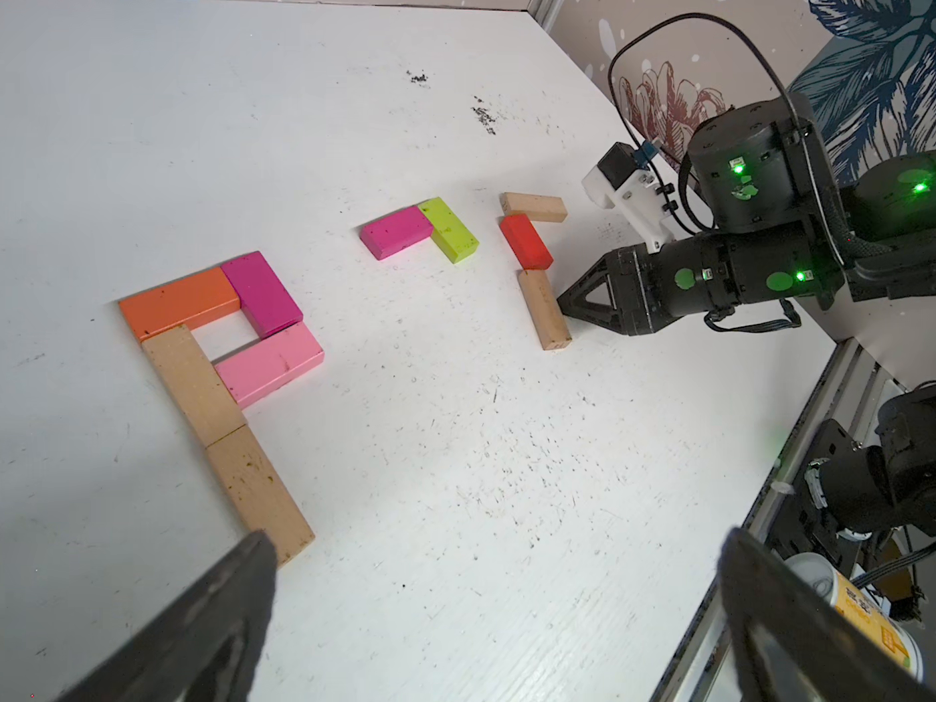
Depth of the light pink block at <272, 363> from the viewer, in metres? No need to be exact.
approximately 0.29 m
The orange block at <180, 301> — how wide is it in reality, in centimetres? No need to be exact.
approximately 3 cm
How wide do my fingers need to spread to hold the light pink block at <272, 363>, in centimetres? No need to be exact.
approximately 3 cm
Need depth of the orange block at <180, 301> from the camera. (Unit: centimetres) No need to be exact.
approximately 29 cm
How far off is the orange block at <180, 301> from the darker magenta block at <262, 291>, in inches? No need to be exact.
approximately 2 in
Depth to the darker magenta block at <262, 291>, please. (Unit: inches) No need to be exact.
approximately 12 in
